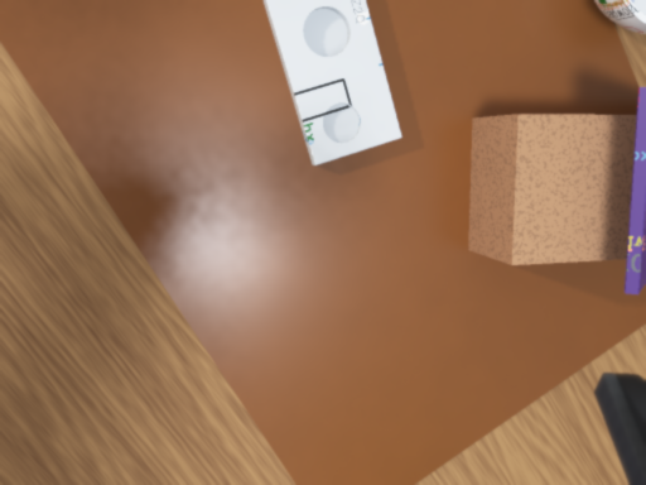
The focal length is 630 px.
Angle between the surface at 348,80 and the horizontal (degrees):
0
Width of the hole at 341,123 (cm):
2.1
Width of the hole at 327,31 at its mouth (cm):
2.5
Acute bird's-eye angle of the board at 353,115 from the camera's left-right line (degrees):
73
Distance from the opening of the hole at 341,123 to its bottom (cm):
0.4
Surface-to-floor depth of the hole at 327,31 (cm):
0.6
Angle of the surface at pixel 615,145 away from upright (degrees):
90
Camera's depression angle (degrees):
74
